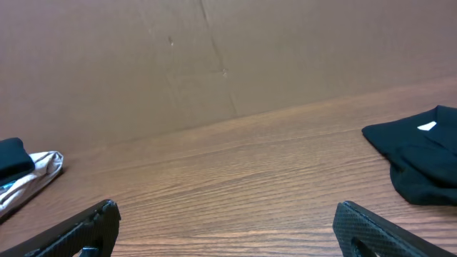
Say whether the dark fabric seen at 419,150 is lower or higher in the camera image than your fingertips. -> Higher.
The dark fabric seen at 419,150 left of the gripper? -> No.
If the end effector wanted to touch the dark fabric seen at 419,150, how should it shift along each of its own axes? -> 27.0 cm right, then 9.2 cm down, then 21.0 cm forward.
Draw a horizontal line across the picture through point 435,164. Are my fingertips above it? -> No.
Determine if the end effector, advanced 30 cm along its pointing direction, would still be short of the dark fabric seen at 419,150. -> No.
